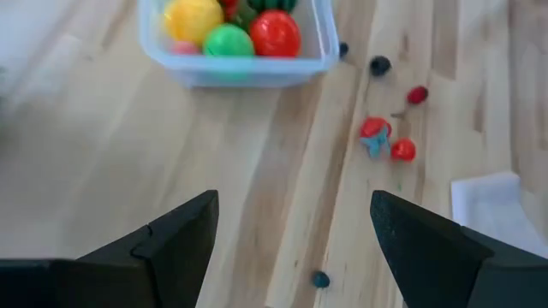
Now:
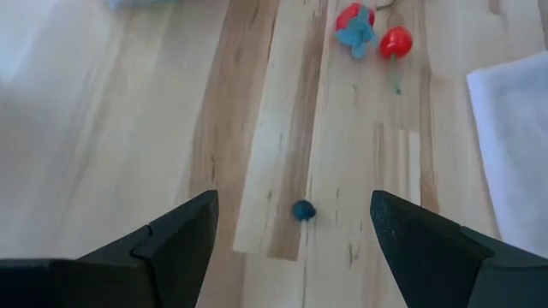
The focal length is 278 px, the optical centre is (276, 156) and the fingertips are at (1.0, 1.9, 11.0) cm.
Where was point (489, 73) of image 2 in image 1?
[468, 183]
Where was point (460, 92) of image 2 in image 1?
[444, 195]
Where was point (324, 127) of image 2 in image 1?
[341, 213]
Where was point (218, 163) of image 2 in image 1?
[260, 233]
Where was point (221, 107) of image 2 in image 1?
[265, 187]
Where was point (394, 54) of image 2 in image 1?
[400, 159]
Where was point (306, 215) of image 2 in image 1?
[322, 285]
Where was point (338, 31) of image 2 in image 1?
[363, 137]
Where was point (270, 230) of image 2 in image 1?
[294, 291]
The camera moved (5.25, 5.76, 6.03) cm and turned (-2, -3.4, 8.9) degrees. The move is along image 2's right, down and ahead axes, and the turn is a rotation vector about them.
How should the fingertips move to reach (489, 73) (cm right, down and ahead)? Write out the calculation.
Match in image 1: (468, 183)
Lens distortion: small
Corrected for the turn = (468, 183) rotated by (2, 3.4, -8.9) degrees = (494, 142)
Parallax in y = 142 - 73 = 69 px
Pixels from centre = 142 - 156 = -14 px
Depth = (focal length · move down - pixels from centre · move ahead) / parallax = (278 · 5.76 - (-14) · 6.03) / 69 = (1601.28 - (-84.42)) / 69 = 1685.7 / 69 = 24.4 cm
Right of the camera ≈ 19.0 cm
Down from the camera ≈ -7.4 cm
From the fingertips = (right, down, depth) - fingertips = (19.0, -7.4, 24.4) - (1.0, 1.9, 11.0) = (18.0, -9.3, 13.4) cm
Would closing now pinch that exact spot? no
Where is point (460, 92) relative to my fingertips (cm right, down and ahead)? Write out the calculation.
Match in image 1: (444, 195)
Lens distortion: small
Corrected for the turn = (444, 195) rotated by (2, 3.4, -8.9) degrees = (470, 158)
Parallax in y = 158 - 92 = 66 px
Pixels from centre = 158 - 156 = 2 px
Depth = (focal length · move down - pixels from centre · move ahead) / parallax = (278 · 5.76 - 2 · 6.03) / 66 = (1601.28 - 12.06) / 66 = 1589.22 / 66 = 24.1 cm
Right of the camera ≈ 16.2 cm
Down from the camera ≈ -5.6 cm
From the fingertips = (right, down, depth) - fingertips = (16.2, -5.6, 24.1) - (1.0, 1.9, 11.0) = (15.2, -7.5, 13.1) cm
Would closing now pinch that exact spot? no
